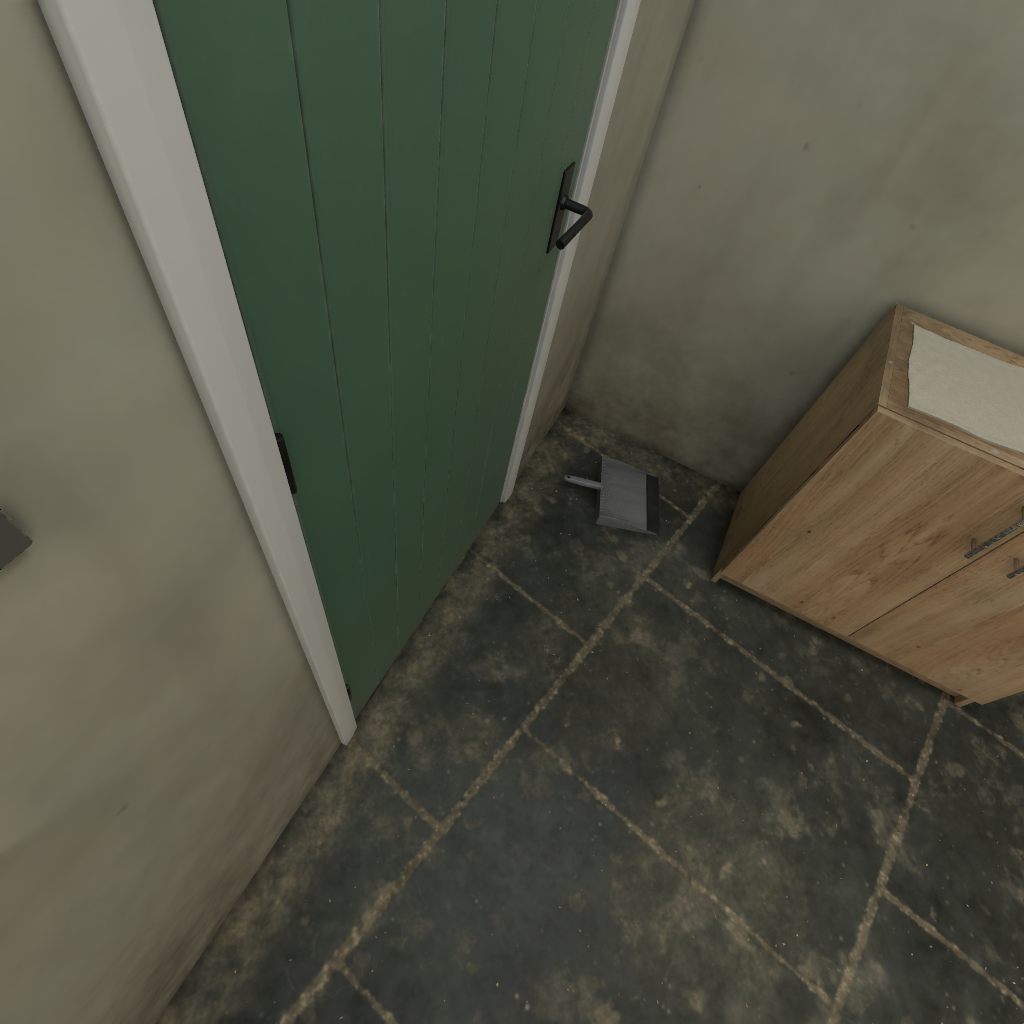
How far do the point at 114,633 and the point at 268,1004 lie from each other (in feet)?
3.635

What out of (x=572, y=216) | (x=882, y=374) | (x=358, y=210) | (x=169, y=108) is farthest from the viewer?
(x=882, y=374)

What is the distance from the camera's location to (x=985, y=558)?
1316mm

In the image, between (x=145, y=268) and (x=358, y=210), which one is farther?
(x=358, y=210)

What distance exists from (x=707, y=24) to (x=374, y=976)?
207.2 cm

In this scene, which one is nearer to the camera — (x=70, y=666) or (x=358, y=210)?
(x=70, y=666)

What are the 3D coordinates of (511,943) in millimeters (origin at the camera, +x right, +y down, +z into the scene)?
(-1, 932, 1269)

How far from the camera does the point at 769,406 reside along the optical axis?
1778 millimetres

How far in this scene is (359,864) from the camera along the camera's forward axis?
1306 millimetres

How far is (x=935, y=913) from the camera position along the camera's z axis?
1.427 metres

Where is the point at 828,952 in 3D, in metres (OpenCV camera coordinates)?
(0.727, 1.011, 1.348)

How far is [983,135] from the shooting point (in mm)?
1138

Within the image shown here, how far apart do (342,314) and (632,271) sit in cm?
130.2

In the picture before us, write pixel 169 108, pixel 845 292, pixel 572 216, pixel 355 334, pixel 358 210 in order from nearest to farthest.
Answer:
pixel 169 108 → pixel 358 210 → pixel 355 334 → pixel 572 216 → pixel 845 292

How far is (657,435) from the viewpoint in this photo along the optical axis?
2.064 meters

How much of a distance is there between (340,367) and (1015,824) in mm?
2059

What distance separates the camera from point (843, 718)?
5.471 ft

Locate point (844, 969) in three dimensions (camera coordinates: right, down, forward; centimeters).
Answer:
(75.6, 104.0, 133.5)

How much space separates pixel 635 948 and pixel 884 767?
85.1 centimetres

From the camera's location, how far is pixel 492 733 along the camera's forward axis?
150.2 centimetres

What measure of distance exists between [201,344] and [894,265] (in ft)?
5.018

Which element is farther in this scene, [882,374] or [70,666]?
[882,374]

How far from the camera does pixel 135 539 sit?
1.502ft
